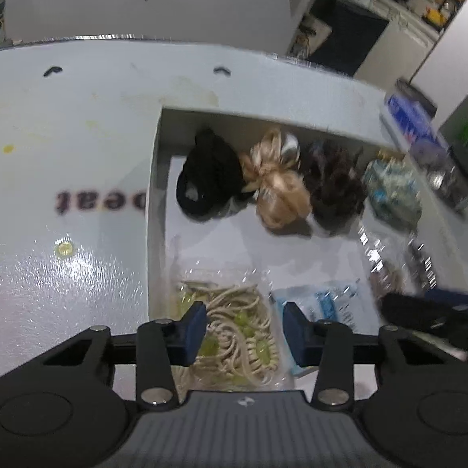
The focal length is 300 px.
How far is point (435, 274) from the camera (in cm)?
29.8
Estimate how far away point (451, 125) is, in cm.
138.5
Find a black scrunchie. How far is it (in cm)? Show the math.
Pixel: (210, 177)
Edge pixels: (176, 185), (237, 156)
Size in pixels = sqrt((237 - 176)^2 + (185 - 156)^2) = 68 px
True size ≈ 5.9 cm
Distance from the camera = focal length * true size / size in pixels = 300 * 5.9 / 68 = 26.0 cm
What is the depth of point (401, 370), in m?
0.07
